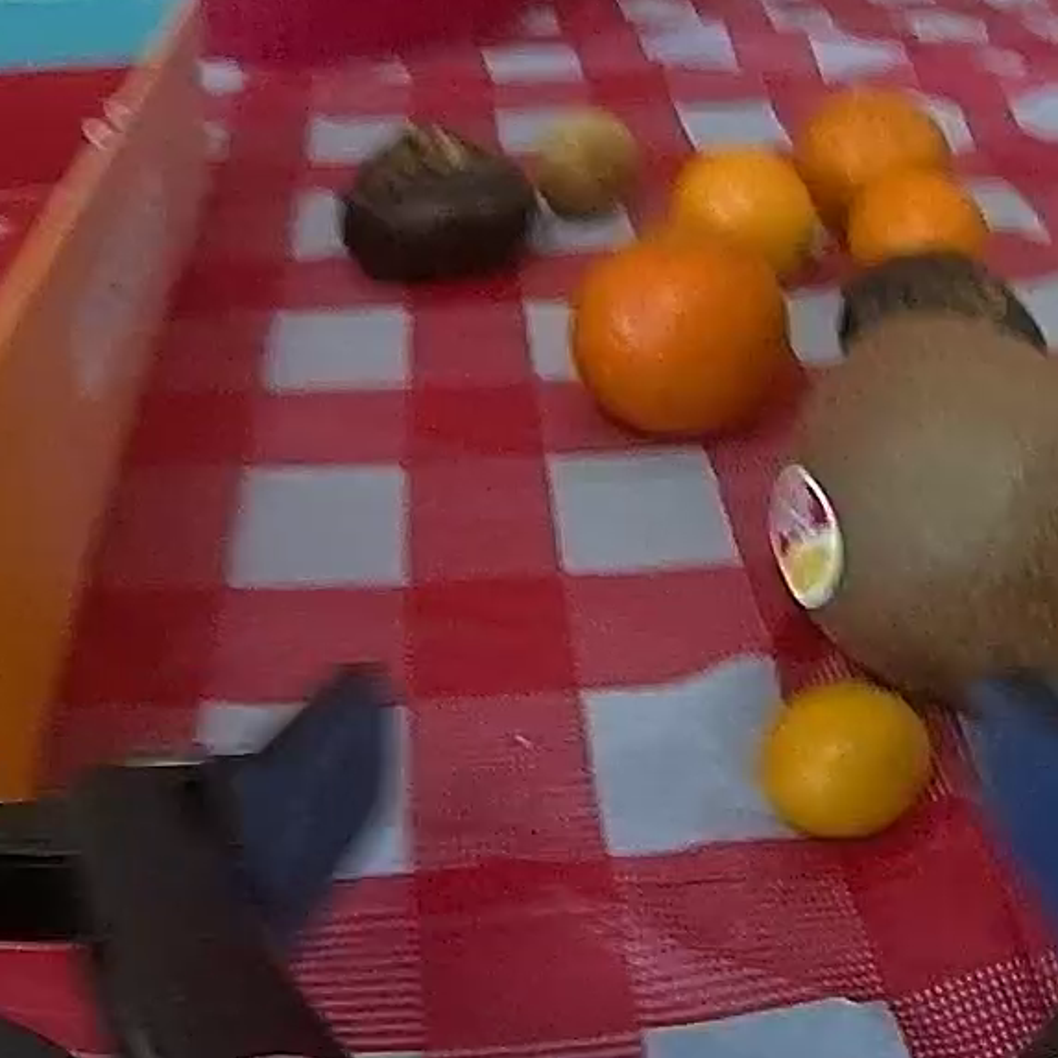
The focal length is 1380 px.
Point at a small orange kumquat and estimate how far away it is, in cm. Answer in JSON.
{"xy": [846, 757], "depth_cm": 17.3}
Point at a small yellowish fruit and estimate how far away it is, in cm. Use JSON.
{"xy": [588, 161], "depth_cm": 34.1}
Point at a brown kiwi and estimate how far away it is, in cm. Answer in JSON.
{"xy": [964, 514], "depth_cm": 18.6}
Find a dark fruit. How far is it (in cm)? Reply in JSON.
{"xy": [438, 204], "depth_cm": 30.7}
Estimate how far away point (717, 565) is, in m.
0.229
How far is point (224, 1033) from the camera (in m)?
0.065
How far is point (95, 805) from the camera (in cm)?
9.0
